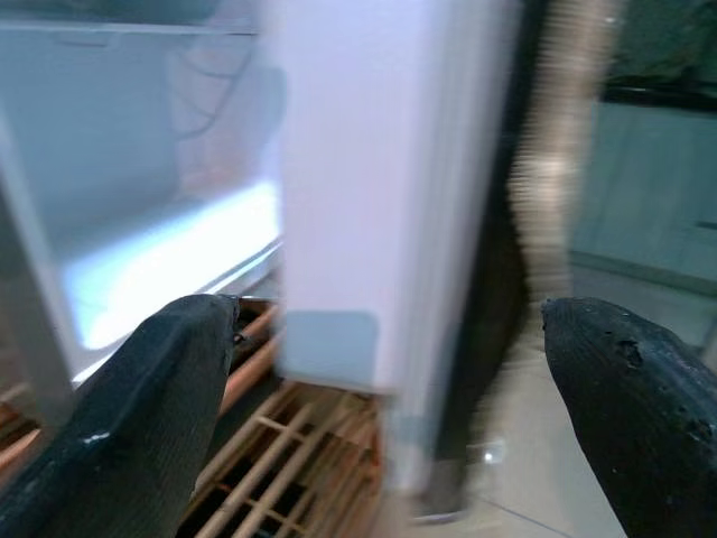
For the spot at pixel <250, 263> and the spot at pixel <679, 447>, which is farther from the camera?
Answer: the spot at pixel <250, 263>
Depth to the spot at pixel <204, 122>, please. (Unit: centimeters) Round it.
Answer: about 57 centimetres
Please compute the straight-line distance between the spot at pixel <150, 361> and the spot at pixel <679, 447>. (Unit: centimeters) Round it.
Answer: about 8 centimetres
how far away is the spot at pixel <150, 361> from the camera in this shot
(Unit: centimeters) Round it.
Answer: about 7 centimetres
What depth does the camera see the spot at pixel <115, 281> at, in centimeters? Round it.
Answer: about 39 centimetres
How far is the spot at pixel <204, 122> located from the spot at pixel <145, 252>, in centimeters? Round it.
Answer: about 22 centimetres
